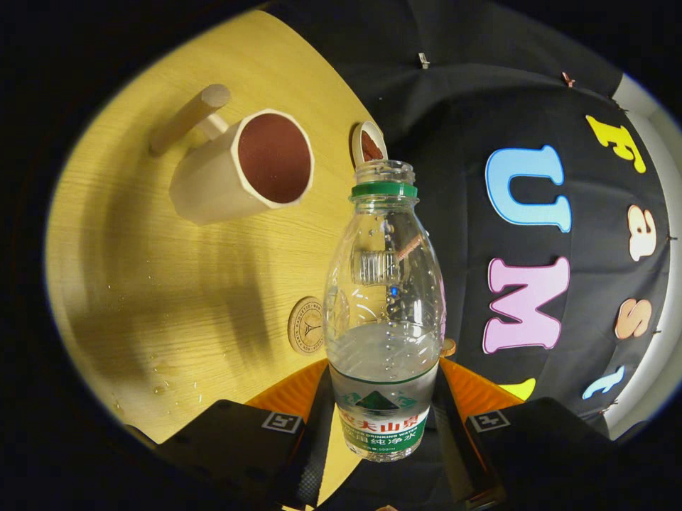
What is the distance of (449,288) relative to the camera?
0.629 meters

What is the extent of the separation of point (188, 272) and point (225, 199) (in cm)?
11.5

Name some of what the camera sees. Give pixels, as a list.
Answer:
- wooden table (159,284)
- clear plastic bottle (383,312)
- round wooden coaster (307,326)
- wooden peg (189,119)
- cup (244,169)

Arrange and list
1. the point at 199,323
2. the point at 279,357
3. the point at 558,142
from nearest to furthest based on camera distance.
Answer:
the point at 199,323 < the point at 279,357 < the point at 558,142

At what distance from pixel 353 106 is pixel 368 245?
0.709 metres

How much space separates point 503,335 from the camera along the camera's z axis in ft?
1.782

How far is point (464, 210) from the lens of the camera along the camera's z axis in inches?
23.85

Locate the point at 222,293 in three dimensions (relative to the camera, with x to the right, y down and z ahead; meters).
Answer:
(-0.136, 0.046, 0.237)

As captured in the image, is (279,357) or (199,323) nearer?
(199,323)

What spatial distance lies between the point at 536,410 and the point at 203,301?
0.914 feet

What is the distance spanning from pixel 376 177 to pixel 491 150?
728mm

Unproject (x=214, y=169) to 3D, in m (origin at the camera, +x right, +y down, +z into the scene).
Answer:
(-0.084, -0.062, 0.125)

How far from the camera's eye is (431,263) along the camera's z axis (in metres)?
0.097

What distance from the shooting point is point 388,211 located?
0.098 meters

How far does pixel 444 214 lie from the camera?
638mm

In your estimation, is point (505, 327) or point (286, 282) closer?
point (286, 282)

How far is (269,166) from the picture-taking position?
0.190m

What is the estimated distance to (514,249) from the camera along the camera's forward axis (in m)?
0.533
